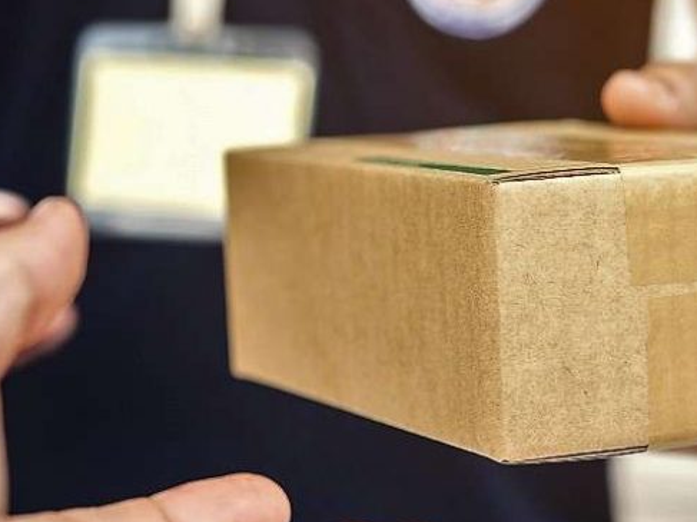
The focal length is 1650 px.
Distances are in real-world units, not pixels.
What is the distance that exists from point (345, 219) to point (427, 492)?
29cm

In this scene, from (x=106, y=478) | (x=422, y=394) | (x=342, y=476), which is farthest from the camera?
(x=106, y=478)

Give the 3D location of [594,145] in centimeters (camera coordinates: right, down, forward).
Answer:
(8, -4, 56)

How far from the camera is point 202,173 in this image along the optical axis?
880mm

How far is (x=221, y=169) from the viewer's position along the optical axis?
0.87 metres

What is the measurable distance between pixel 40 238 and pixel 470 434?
0.17 m

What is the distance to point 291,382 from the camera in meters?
0.62

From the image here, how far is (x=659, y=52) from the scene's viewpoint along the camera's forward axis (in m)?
2.02

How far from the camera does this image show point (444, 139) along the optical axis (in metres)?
0.62

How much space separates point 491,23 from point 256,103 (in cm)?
14

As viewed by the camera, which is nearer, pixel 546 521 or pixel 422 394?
pixel 422 394

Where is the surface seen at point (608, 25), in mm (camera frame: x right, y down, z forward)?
(142, -129, 901)

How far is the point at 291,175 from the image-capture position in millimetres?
579

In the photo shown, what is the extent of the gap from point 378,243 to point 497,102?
401 mm

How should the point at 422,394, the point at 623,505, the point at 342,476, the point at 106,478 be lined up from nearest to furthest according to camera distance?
the point at 422,394
the point at 342,476
the point at 106,478
the point at 623,505

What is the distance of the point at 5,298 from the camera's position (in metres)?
0.54

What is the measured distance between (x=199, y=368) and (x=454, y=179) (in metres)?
0.45

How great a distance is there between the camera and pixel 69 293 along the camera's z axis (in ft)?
1.91

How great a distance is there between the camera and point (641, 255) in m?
0.47

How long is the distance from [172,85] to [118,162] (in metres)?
0.05

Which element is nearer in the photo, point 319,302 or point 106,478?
point 319,302

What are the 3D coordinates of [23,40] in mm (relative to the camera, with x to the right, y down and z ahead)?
(-183, -124, 930)

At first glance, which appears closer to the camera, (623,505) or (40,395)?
(40,395)
